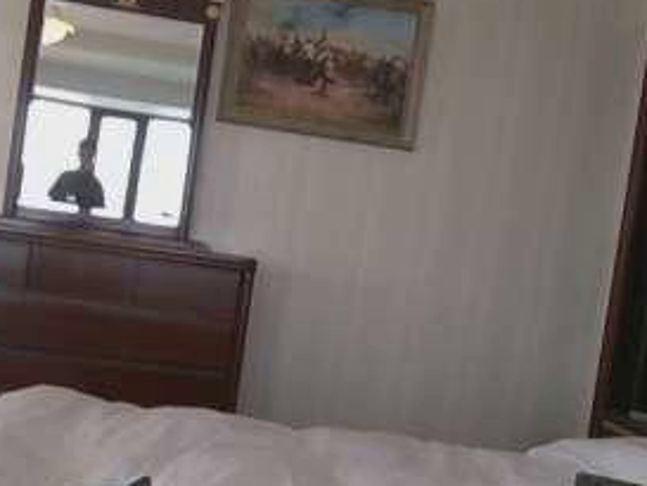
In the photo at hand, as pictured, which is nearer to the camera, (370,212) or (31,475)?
(31,475)

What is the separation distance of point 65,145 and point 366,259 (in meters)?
1.268

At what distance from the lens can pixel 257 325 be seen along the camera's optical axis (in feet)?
12.355

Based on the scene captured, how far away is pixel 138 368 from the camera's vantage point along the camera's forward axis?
3192mm

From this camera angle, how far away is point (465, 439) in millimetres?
3920

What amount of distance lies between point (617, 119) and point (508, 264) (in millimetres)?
782

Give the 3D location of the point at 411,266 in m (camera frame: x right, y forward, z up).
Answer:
(0.362, 3.875, -0.101)

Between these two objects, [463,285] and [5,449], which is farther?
[463,285]

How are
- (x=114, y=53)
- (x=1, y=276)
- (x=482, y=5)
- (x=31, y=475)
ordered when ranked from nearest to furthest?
(x=31, y=475) → (x=1, y=276) → (x=114, y=53) → (x=482, y=5)

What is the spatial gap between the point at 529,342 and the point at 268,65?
1.586 metres

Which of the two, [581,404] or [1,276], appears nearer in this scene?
[1,276]

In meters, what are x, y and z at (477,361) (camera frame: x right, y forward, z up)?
(0.648, 3.932, -0.501)

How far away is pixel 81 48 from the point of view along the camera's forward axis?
357.1 cm

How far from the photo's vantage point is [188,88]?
11.985 feet

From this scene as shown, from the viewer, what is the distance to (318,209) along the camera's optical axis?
3.803m

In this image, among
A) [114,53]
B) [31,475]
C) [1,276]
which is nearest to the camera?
[31,475]

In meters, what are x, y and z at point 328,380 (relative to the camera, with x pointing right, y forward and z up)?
(0.020, 3.822, -0.566)

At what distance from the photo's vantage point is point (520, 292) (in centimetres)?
396.1

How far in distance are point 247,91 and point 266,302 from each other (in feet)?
2.764

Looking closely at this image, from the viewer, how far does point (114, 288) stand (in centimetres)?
317.6

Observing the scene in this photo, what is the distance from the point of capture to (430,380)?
3.898 metres

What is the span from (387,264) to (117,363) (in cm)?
122.6

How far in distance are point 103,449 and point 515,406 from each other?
9.354ft
